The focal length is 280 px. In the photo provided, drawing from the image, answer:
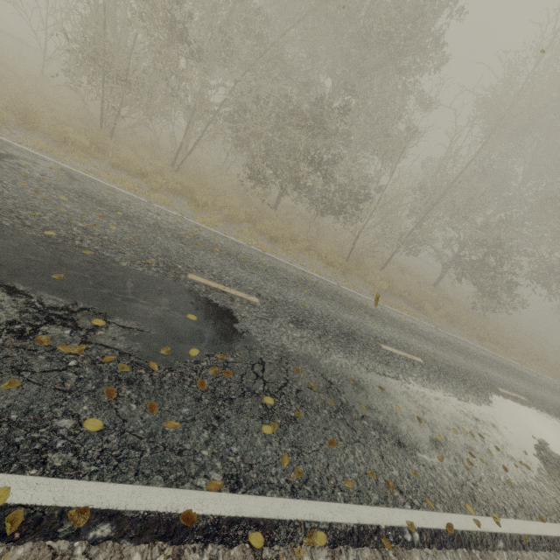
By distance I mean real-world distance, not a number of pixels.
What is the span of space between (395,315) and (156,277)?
8.77 m

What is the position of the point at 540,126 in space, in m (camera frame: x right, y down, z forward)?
(14.74, -8.69, 15.85)

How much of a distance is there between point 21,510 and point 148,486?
31.8 inches

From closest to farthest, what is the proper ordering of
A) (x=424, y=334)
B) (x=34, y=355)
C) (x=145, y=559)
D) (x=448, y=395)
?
(x=145, y=559)
(x=34, y=355)
(x=448, y=395)
(x=424, y=334)

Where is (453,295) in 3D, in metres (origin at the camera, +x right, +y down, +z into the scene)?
(15.46, 1.36, 24.92)

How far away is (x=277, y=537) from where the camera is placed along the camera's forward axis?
2.57 metres

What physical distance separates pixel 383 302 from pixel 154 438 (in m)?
11.1

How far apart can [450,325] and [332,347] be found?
40.8 feet

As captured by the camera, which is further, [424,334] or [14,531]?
[424,334]

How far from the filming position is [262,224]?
11523 millimetres

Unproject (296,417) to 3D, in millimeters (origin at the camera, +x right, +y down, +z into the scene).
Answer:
(216, 1836, 3730)

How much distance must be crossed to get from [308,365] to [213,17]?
555 inches

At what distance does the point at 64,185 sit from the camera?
6.04 m

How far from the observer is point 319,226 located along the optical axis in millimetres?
19234

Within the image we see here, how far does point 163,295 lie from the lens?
14.6 feet

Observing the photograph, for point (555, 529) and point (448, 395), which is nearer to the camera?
point (555, 529)

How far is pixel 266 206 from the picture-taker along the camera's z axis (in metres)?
16.7

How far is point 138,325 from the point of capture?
3.69m

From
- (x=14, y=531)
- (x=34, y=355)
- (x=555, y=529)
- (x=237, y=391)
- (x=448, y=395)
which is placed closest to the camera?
(x=14, y=531)

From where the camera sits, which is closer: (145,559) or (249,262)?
(145,559)

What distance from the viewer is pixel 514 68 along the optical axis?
17.5 m

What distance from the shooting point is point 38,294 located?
3.31 m

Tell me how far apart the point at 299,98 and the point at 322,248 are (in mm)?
9499
